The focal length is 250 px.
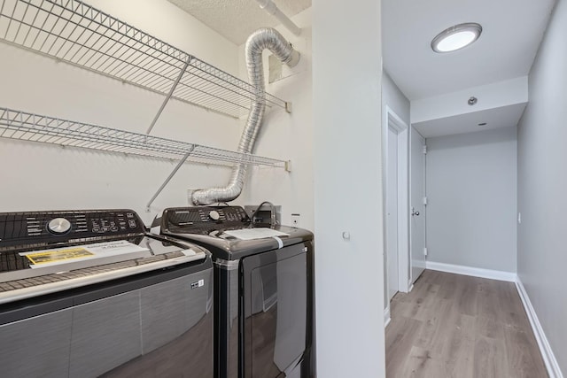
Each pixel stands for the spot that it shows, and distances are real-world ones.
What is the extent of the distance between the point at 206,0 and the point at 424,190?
381 centimetres

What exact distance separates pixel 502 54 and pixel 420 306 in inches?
99.9

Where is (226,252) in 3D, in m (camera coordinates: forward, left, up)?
(1.07, 0.24, -0.27)

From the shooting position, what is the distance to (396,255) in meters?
2.97

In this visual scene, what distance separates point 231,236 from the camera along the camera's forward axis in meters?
1.25

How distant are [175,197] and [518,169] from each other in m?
4.09

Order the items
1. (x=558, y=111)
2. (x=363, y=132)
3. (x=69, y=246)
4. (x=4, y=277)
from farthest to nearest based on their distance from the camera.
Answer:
(x=558, y=111) > (x=363, y=132) > (x=69, y=246) > (x=4, y=277)

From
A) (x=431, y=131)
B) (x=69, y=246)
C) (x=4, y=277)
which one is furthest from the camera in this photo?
(x=431, y=131)

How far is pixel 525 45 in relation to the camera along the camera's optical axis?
206cm

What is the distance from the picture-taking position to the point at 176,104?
1753 millimetres

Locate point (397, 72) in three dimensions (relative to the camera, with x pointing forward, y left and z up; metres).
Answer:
(2.54, -1.15, 1.18)

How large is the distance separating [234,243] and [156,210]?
80 centimetres

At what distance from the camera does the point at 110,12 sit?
4.65ft

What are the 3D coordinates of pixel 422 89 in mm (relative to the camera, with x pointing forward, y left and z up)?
(2918, -1613, 1154)

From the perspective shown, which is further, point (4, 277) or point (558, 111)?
point (558, 111)

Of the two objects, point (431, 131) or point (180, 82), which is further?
point (431, 131)

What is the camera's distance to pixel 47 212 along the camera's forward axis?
109 cm

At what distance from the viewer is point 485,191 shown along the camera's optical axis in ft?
11.8

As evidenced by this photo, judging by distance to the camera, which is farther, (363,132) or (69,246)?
(363,132)

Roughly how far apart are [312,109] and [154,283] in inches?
51.9

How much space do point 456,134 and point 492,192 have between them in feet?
3.17

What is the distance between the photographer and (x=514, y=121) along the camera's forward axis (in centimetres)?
318

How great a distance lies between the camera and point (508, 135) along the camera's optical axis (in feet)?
11.3
